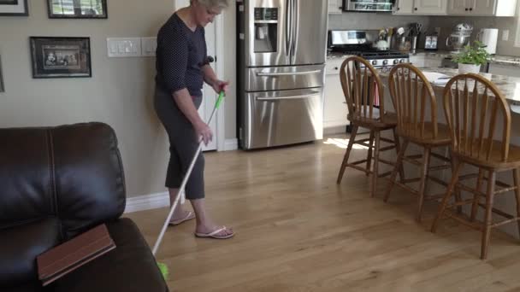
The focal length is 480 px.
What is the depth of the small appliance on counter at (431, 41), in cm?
580.9
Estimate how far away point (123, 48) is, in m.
2.84
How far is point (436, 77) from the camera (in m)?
3.27
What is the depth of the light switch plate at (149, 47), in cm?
289.6
